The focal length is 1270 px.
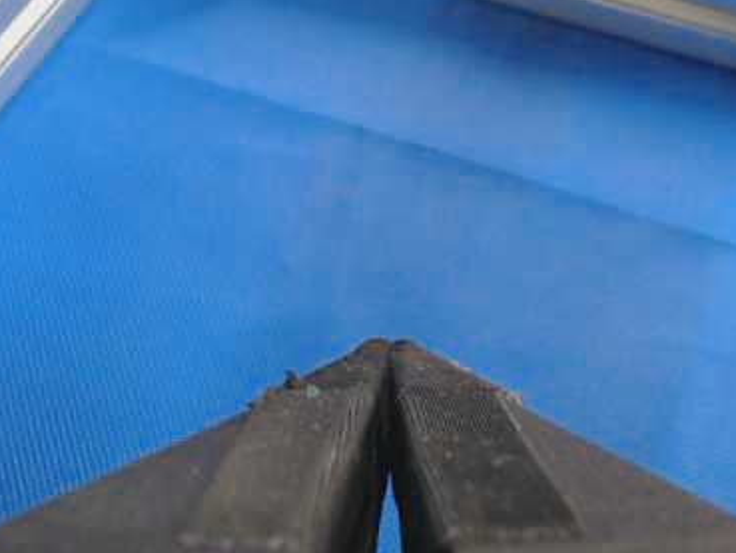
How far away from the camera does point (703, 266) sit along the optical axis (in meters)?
0.28

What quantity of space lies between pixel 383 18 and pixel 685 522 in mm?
258

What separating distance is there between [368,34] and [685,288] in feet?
0.34

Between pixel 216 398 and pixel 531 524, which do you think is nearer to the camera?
pixel 531 524

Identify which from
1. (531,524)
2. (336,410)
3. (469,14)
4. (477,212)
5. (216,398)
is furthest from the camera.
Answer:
(469,14)

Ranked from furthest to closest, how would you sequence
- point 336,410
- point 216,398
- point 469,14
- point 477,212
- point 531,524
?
point 469,14, point 477,212, point 216,398, point 336,410, point 531,524

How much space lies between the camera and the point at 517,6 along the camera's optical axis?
326mm

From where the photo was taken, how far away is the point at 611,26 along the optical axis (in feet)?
1.05

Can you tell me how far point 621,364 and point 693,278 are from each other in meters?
0.03

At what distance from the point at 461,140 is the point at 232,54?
2.43 inches

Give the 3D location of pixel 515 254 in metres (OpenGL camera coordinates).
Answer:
(0.032, 0.005, -0.276)

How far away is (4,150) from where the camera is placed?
0.29 metres

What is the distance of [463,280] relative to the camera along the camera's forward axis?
0.27m

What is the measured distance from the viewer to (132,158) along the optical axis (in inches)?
11.41

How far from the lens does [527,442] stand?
104mm

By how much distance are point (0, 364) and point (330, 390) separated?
144 millimetres

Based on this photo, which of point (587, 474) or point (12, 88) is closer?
point (587, 474)

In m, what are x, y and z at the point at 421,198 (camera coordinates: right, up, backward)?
(0.012, 0.017, -0.286)

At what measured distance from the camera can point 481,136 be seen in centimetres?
29.9

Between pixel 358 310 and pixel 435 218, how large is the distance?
0.102 feet

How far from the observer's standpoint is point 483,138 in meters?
0.30

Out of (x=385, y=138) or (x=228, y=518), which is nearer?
(x=228, y=518)

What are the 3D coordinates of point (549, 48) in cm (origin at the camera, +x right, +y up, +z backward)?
(4.5, 5.7, -32.0)
